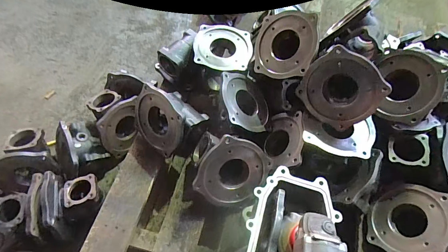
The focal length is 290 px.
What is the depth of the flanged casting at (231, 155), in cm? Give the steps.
Edge pixels: (205, 199), (258, 146)
True span ~ 18.1 cm
Apparent span = sqrt((258 - 205)**2 + (199 - 146)**2) = 75 px
Distance from the camera = focal length * true span / apparent span = 290 * 18.1 / 75 = 70.0 cm
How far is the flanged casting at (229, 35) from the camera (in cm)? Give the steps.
Edge pixels: (192, 47), (253, 47)
True span ~ 16.8 cm
Apparent span = 253 - 192 = 61 px
Distance from the camera = focal length * true span / apparent span = 290 * 16.8 / 61 = 79.9 cm
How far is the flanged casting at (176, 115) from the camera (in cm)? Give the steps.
Edge pixels: (139, 94), (189, 133)
True span ~ 16.6 cm
Apparent span = sqrt((189 - 139)**2 + (133 - 94)**2) = 63 px
Distance from the camera = focal length * true span / apparent span = 290 * 16.6 / 63 = 76.4 cm
